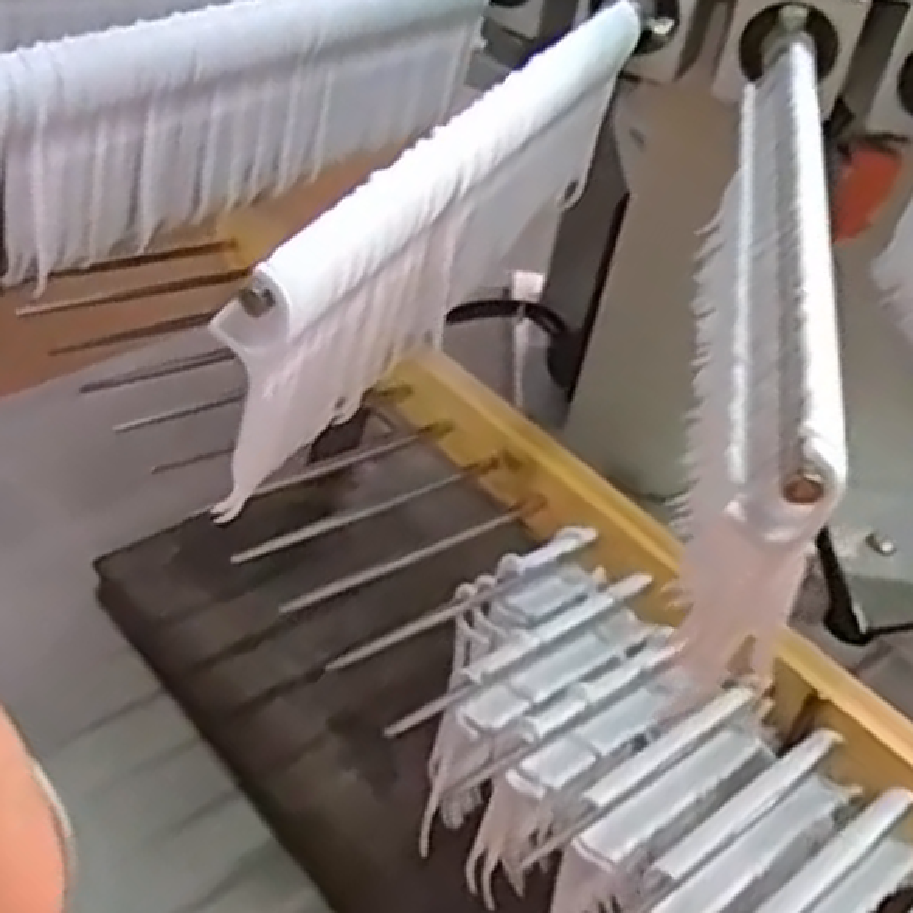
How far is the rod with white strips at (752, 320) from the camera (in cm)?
32.0
